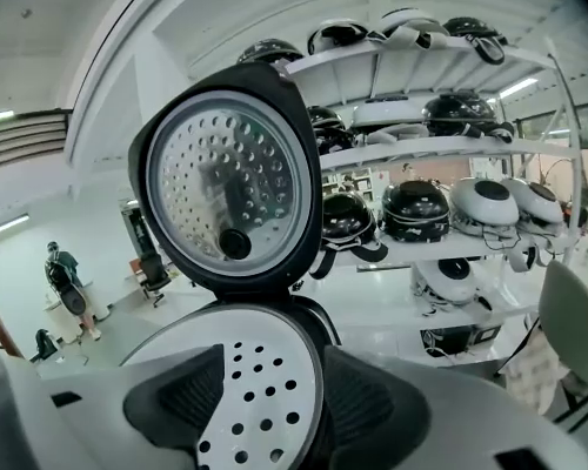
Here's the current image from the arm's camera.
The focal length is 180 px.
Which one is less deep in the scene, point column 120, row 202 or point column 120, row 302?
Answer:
Point column 120, row 302.
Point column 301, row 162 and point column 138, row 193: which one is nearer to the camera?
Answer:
Point column 301, row 162.
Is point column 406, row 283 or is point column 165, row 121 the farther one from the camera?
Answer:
Point column 406, row 283.
